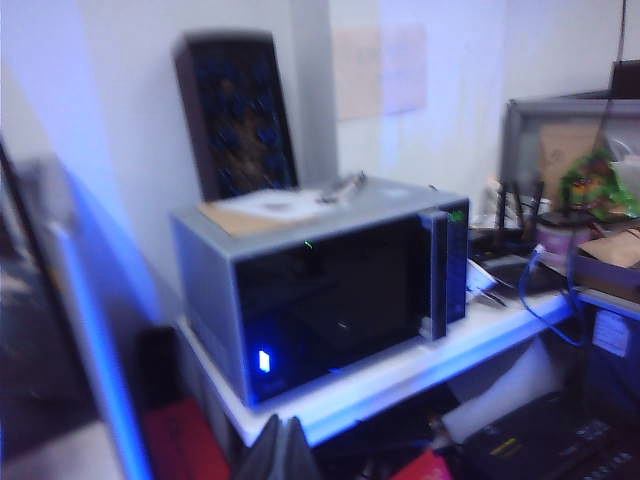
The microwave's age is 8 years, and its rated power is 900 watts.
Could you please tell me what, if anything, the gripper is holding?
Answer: Nothing
Can you tell if point [495, 134] is more than 60 cm away from the camera? Yes or no?
Answer: Yes.
From the camera, how far is point [338, 206] in cm? Roughly is fine. Answer in a sentence.
Answer: Point [338, 206] has a depth from the camera of 80 cm.
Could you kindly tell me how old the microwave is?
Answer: 8 years
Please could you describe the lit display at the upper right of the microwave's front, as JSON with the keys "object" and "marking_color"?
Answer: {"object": "microwave display", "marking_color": "green"}
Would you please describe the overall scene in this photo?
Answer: A silver and black microwave sits on a white surface against a pale wall, with papers and a tall dark object on top of or behind it. To the right is a cluttered area with a blue cable, dark upright antenna-like pieces and a colourful bag. The picture is somewhat blurry and has a strong blue tint.
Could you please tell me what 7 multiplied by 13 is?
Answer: 91
quick q: the microwave located at [320, 285] farther from cam than point [132, 322]? Yes or no?
Answer: No.
